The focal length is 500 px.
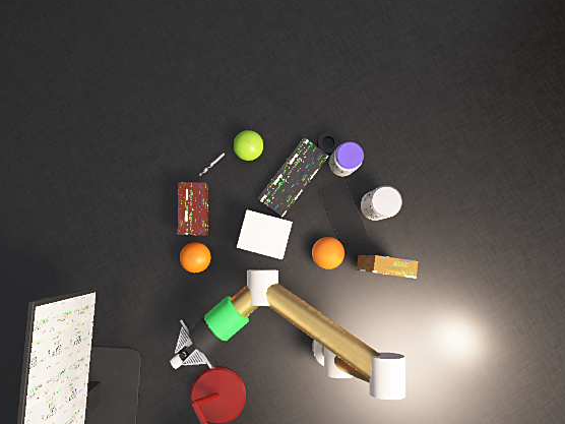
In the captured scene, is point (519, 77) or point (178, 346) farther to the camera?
point (519, 77)

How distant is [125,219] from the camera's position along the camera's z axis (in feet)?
3.998

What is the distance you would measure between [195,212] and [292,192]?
0.794 ft

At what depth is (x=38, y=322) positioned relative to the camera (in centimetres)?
76.7

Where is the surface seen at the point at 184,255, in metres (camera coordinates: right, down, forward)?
(-0.230, 0.103, 1.160)

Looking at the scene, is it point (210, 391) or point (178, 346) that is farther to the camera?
point (210, 391)

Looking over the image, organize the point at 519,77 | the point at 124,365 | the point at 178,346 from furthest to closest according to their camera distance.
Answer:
the point at 519,77 > the point at 124,365 > the point at 178,346

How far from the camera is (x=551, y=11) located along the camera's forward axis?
1341 mm

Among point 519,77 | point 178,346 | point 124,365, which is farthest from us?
point 519,77

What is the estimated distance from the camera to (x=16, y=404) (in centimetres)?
116.4

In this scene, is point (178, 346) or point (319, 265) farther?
point (319, 265)

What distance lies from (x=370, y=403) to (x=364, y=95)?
772mm

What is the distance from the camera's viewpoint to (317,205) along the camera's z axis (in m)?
1.254

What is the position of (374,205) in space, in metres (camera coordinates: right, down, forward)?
(0.212, -0.014, 1.152)

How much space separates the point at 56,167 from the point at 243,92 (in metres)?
0.502

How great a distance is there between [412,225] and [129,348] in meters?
0.761

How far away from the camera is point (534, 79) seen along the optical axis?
132.2cm

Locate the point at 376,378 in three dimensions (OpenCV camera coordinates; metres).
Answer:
(0.174, 0.308, 0.920)

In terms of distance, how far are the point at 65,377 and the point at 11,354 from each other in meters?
0.370

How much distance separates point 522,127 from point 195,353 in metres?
0.994

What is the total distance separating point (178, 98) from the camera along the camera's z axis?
4.113 feet

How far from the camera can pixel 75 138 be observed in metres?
1.227

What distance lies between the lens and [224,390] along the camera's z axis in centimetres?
118.2
